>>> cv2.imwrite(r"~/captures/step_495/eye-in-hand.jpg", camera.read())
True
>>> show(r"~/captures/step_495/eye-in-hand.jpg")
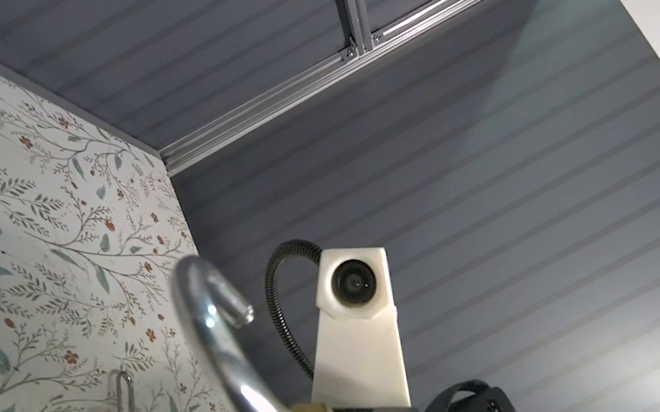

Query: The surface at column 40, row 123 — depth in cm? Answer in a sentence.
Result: The distance from the camera to the surface at column 40, row 123 is 56.0 centimetres.
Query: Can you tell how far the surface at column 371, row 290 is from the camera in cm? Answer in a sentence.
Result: From the viewpoint of this photo, the surface at column 371, row 290 is 19.3 centimetres away.
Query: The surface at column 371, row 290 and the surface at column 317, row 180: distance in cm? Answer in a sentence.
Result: A string stretched from the surface at column 371, row 290 to the surface at column 317, row 180 would measure 64.7 centimetres.
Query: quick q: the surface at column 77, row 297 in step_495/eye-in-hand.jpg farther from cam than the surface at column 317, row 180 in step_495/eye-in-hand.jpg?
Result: no
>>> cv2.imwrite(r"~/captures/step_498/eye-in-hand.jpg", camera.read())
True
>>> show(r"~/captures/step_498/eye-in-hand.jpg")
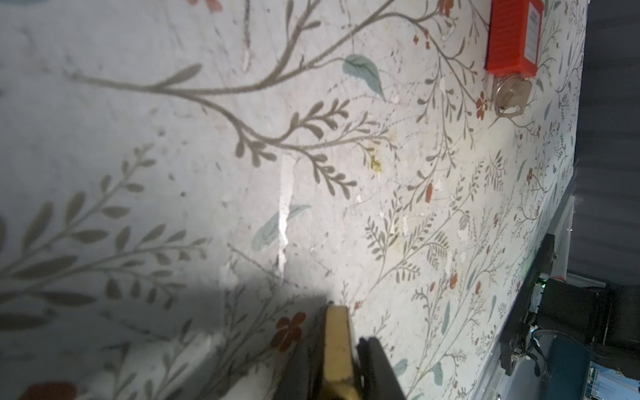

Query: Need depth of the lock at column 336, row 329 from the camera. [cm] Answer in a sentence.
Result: The lock at column 336, row 329 lies at roughly 9.7 centimetres from the camera.
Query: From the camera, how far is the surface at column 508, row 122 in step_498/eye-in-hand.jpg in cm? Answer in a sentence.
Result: Seen from the camera, the surface at column 508, row 122 in step_498/eye-in-hand.jpg lies at a depth of 22.6 centimetres.
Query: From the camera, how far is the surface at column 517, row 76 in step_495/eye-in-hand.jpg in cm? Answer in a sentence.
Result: Measured from the camera, the surface at column 517, row 76 in step_495/eye-in-hand.jpg is 78.4 centimetres away.
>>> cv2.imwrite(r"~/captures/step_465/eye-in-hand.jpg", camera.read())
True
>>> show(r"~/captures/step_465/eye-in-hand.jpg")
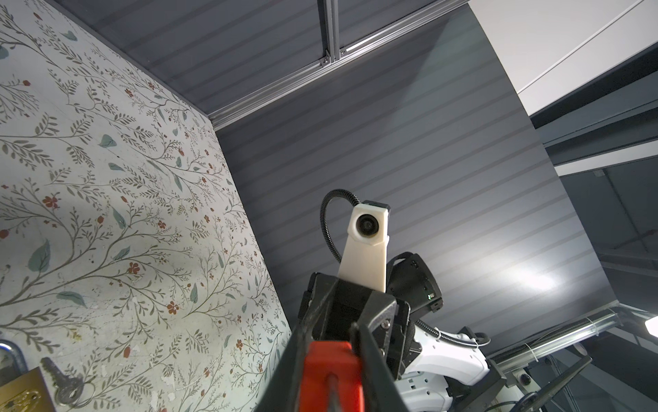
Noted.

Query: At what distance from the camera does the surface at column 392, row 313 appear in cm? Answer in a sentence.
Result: The range from the camera to the surface at column 392, row 313 is 19.0 centimetres.
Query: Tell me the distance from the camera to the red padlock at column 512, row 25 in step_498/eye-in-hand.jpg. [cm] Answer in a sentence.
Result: Along the camera's viewing axis, the red padlock at column 512, row 25 in step_498/eye-in-hand.jpg is 16.6 centimetres out.
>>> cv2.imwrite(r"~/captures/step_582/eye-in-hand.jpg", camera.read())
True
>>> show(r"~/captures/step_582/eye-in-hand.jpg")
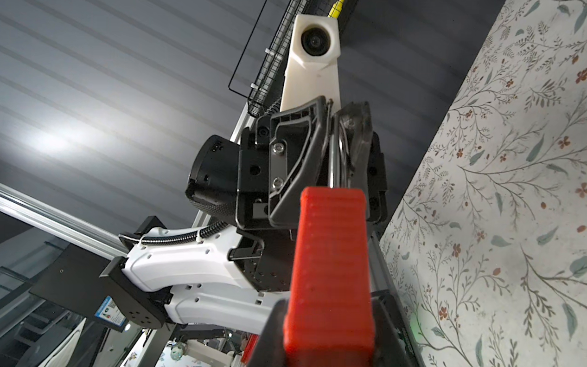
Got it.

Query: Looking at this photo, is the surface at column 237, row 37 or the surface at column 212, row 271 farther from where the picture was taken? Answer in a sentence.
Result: Between the surface at column 237, row 37 and the surface at column 212, row 271, the object deeper in the scene is the surface at column 237, row 37.
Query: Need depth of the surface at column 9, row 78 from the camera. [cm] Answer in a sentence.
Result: The range from the camera to the surface at column 9, row 78 is 70.9 centimetres.
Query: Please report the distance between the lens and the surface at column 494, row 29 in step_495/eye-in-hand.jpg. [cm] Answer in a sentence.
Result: The depth of the surface at column 494, row 29 in step_495/eye-in-hand.jpg is 81.2 centimetres.
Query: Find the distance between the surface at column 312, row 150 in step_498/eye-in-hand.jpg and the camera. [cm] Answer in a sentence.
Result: From the lens, the surface at column 312, row 150 in step_498/eye-in-hand.jpg is about 10.0 centimetres away.
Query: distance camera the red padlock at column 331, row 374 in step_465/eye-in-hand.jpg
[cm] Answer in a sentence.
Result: The red padlock at column 331, row 374 in step_465/eye-in-hand.jpg is at a depth of 7.1 centimetres.
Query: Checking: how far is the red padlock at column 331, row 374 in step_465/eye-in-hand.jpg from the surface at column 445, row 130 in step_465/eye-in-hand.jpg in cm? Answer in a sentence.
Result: The red padlock at column 331, row 374 in step_465/eye-in-hand.jpg and the surface at column 445, row 130 in step_465/eye-in-hand.jpg sit about 81.9 centimetres from each other.
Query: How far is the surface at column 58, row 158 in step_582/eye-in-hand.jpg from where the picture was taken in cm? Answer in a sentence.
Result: From the lens, the surface at column 58, row 158 in step_582/eye-in-hand.jpg is about 75.3 centimetres away.
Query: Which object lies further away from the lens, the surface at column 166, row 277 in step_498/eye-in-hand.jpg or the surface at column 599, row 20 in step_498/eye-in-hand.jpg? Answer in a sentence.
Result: Comparing the surface at column 599, row 20 in step_498/eye-in-hand.jpg and the surface at column 166, row 277 in step_498/eye-in-hand.jpg, the more distant object is the surface at column 599, row 20 in step_498/eye-in-hand.jpg.
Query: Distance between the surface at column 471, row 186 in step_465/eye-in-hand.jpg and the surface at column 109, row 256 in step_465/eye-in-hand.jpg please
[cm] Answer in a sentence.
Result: The distance from the surface at column 471, row 186 in step_465/eye-in-hand.jpg to the surface at column 109, row 256 in step_465/eye-in-hand.jpg is 85.4 centimetres.
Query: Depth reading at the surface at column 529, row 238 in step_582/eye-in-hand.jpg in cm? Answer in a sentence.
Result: By my estimate, the surface at column 529, row 238 in step_582/eye-in-hand.jpg is 30.8 centimetres from the camera.
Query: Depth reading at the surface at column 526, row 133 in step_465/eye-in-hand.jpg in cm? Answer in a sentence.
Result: The surface at column 526, row 133 in step_465/eye-in-hand.jpg has a depth from the camera of 72.4 centimetres.
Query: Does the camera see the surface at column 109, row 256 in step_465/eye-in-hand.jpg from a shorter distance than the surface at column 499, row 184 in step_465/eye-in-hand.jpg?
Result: yes
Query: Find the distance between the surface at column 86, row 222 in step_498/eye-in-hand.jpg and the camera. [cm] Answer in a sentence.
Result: The scene depth at the surface at column 86, row 222 in step_498/eye-in-hand.jpg is 6.4 centimetres.
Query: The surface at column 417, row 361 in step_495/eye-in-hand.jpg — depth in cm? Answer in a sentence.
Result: The surface at column 417, row 361 in step_495/eye-in-hand.jpg sits 72.7 centimetres from the camera.
